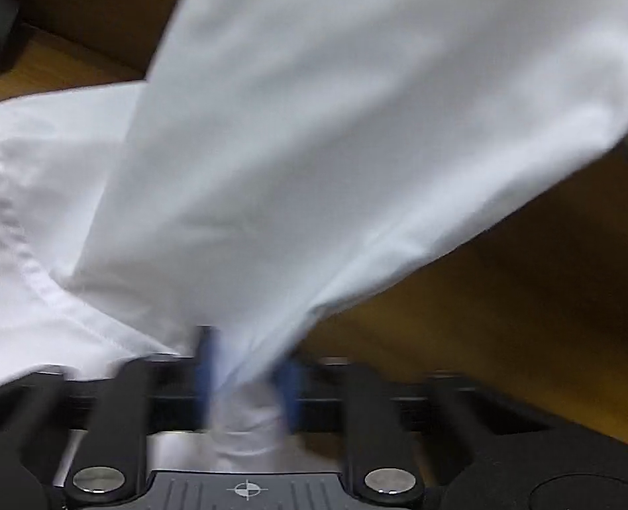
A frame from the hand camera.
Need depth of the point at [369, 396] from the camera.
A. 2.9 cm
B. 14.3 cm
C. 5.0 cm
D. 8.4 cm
D
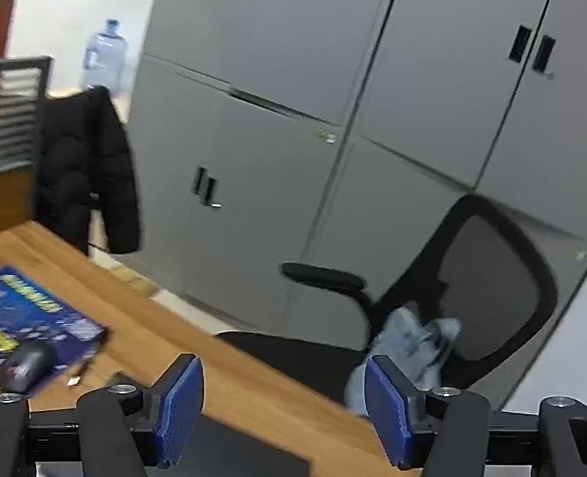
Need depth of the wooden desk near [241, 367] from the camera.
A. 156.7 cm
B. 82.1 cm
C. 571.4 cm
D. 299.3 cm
B
